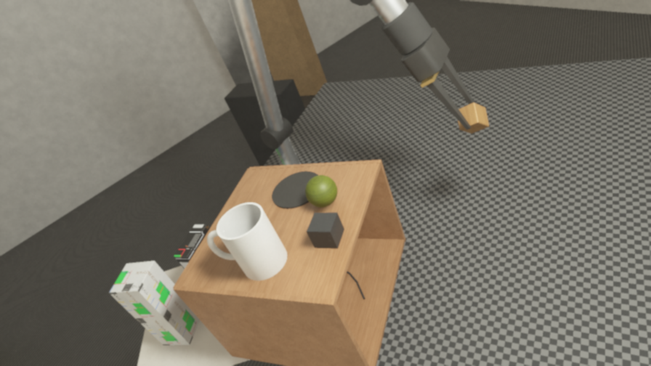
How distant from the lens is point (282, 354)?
2.643ft

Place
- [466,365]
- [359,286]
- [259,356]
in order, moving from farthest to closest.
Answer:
[359,286], [259,356], [466,365]

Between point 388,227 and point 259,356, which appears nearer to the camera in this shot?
point 259,356

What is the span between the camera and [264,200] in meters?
0.864

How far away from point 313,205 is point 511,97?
766mm

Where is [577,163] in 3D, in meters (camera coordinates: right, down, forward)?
(0.560, -0.044, 0.986)

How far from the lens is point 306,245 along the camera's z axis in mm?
734

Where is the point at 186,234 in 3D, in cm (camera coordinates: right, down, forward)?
(-86.6, 31.9, 277.1)

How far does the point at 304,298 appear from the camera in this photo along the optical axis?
0.652 m

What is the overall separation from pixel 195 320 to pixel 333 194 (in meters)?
0.465

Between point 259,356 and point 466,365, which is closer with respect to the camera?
point 466,365

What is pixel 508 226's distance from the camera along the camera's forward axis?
0.918 metres

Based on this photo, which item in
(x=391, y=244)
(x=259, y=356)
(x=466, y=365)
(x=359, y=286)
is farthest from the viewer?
(x=391, y=244)

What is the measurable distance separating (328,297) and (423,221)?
1.410ft

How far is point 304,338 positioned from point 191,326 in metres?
0.347

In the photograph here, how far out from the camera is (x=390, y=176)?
115.4cm

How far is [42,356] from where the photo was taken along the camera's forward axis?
93.28 inches

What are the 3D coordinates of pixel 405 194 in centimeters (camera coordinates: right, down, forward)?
(19.4, 2.9, 108.6)

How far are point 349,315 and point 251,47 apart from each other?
59.3cm

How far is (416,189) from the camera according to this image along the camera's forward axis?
1.086 meters

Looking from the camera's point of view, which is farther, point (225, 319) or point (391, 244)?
point (391, 244)

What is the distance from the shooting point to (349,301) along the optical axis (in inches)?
35.11

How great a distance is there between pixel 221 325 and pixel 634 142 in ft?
3.113
